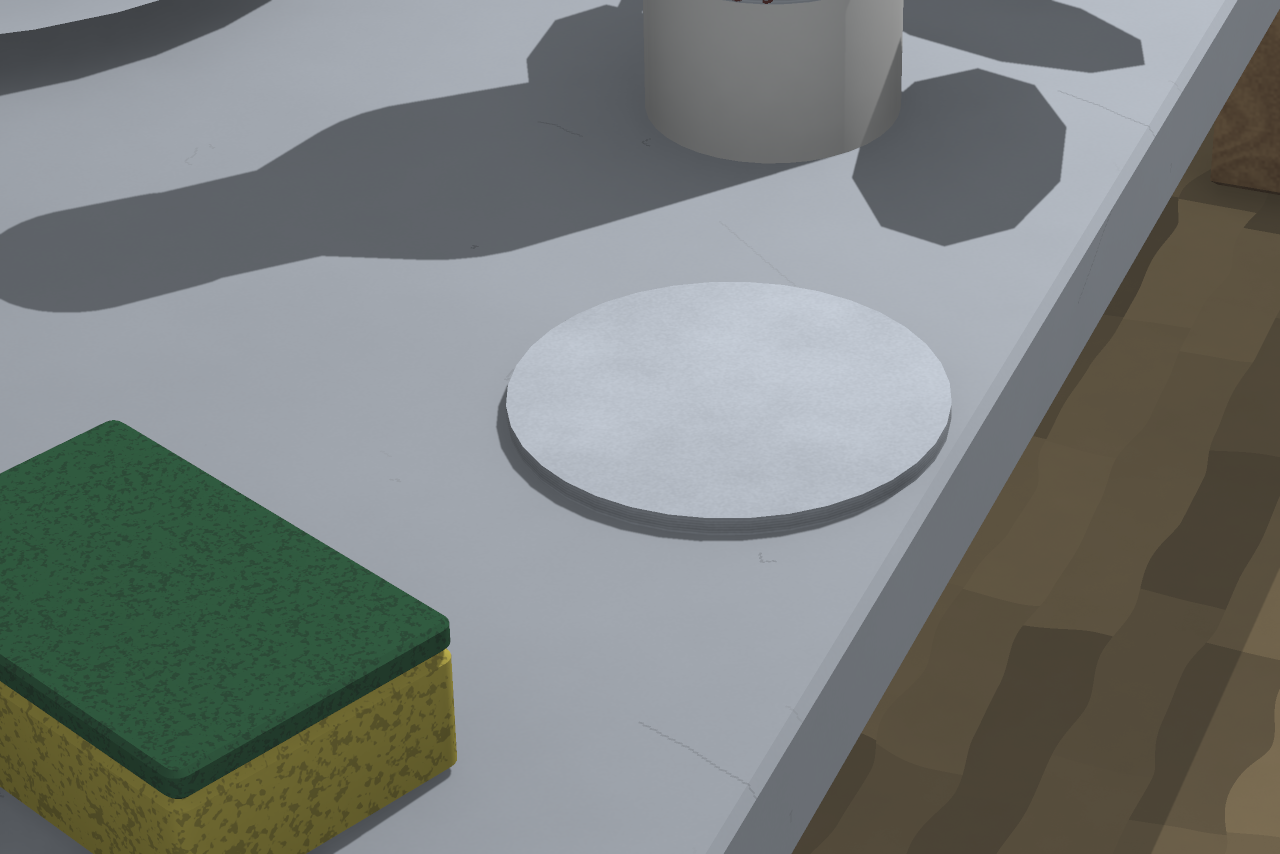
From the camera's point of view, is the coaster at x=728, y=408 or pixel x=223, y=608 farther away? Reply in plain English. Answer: The coaster at x=728, y=408 lies farther out.
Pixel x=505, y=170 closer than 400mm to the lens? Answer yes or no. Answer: No
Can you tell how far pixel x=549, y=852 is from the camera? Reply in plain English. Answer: Around 627mm.
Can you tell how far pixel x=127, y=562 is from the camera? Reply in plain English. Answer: Maybe 646mm.
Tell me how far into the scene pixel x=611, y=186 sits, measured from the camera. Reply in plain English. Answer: Its depth is about 826mm.
